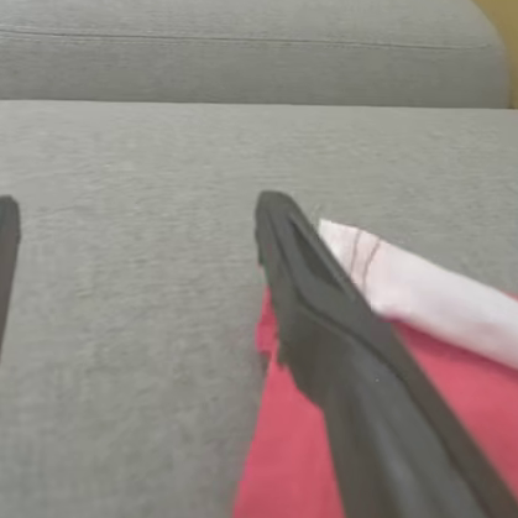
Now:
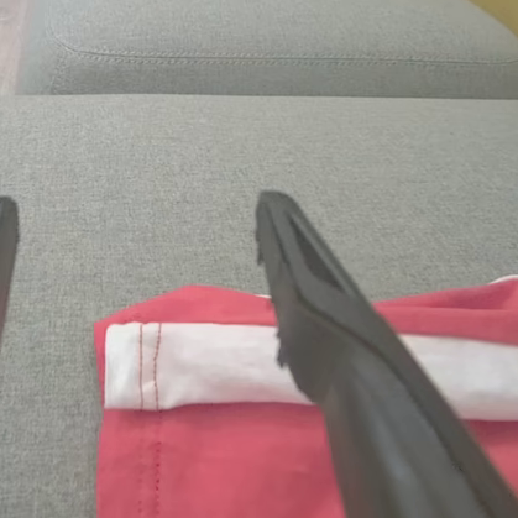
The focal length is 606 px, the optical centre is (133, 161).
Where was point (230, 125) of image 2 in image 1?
[168, 176]
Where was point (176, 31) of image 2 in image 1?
out of view
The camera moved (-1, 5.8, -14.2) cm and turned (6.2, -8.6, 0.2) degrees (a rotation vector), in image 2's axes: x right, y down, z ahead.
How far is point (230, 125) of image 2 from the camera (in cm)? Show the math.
Match in image 1: (168, 176)
Lens distortion: small
Without the rotation = (168, 176) rotated by (-6.2, 8.6, -0.2) degrees = (262, 243)
Parallax in y = 243 − 125 = 118 px
Pixels from centre = 243 − 161 = 82 px
Depth = (focal length × move down − pixels from centre × move ahead) ÷ parallax = (606 × 5.8 − 82 × (-14.2)) ÷ 118 = (3514.8 − (-1164.4)) ÷ 118 = 4679.2 ÷ 118 = 39.7 cm
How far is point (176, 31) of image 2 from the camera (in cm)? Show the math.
Match in image 1: out of view, so can't triangulate
Depth by eye ≈ 60.4 cm
